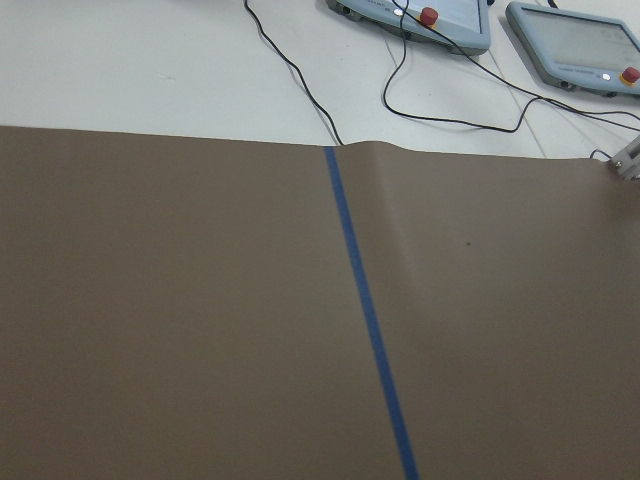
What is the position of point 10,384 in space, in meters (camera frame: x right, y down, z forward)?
(-0.195, 0.089, 0.290)

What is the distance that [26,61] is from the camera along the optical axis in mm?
553

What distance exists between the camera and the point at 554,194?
1.705 feet

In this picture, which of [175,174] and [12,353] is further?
[175,174]

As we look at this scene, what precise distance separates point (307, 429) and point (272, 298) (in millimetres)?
101

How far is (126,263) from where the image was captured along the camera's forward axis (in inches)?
13.80

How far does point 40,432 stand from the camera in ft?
0.92

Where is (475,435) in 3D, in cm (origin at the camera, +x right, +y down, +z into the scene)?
(11.7, 14.5, 35.0)

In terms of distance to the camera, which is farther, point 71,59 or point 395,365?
point 71,59

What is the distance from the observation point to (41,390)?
0.29 metres

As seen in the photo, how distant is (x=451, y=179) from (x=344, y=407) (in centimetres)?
26.9

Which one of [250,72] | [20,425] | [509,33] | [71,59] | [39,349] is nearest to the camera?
[20,425]

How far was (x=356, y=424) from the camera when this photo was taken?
0.33m

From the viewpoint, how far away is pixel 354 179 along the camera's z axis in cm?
45.4

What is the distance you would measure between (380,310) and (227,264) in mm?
131

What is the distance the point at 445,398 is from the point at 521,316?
11.7cm

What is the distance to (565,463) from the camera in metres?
0.36

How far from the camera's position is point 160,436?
29.7cm

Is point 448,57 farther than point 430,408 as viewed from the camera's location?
Yes

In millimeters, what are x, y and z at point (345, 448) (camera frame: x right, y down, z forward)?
(17, 142, 321)

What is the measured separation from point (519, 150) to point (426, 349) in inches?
18.34

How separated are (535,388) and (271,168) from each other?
29.7 centimetres

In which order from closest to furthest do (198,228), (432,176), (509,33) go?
(198,228) → (432,176) → (509,33)
